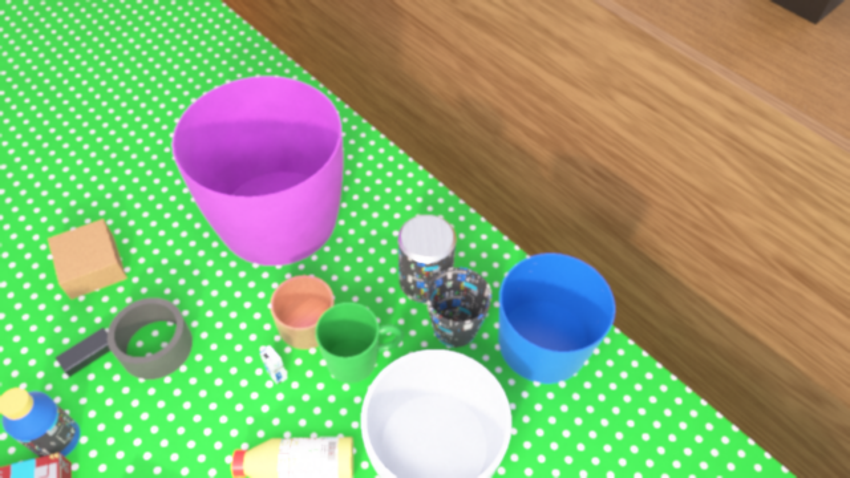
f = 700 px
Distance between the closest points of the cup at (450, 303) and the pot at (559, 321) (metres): 0.010 metres
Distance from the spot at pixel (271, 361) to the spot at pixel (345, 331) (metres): 0.109 metres
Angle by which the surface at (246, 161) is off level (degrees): 80 degrees
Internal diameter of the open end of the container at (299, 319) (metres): 0.075 metres
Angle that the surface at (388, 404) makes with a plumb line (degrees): 16 degrees
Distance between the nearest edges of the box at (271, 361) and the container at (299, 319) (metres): 0.031 metres
